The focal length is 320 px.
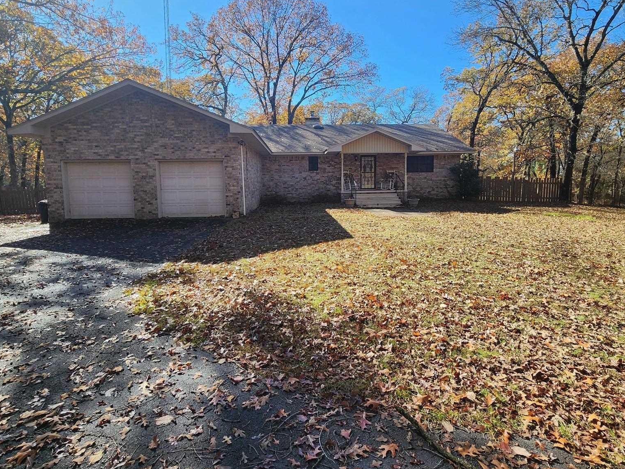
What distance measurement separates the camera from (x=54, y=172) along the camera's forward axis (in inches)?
459

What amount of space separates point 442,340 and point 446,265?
116 inches

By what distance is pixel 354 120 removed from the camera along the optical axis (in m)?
38.8

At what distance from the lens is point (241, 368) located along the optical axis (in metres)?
3.58

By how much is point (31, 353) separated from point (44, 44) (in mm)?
21438

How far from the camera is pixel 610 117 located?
55.7 feet

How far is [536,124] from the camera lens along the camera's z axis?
762 inches

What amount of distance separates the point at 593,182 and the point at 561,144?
4.08m

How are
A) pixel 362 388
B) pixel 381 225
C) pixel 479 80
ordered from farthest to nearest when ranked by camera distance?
pixel 479 80 → pixel 381 225 → pixel 362 388

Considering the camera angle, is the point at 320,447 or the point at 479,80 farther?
the point at 479,80

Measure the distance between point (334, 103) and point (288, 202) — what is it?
24623 mm

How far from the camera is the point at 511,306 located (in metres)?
4.70

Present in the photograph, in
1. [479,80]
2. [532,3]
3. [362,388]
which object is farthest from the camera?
[479,80]

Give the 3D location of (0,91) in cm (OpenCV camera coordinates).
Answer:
(-1410, -654, 1463)

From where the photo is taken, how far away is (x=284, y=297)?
17.4ft

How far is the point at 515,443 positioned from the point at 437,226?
8.95m

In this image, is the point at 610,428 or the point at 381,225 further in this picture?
the point at 381,225

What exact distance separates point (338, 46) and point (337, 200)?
15.7m

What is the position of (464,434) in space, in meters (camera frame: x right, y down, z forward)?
(1.22, 1.57, 2.63)

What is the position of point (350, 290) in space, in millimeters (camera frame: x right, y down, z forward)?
(647, 911, 5408)

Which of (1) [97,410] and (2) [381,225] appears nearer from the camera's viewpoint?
(1) [97,410]

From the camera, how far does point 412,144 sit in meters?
18.7

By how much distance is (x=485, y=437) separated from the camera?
2591mm
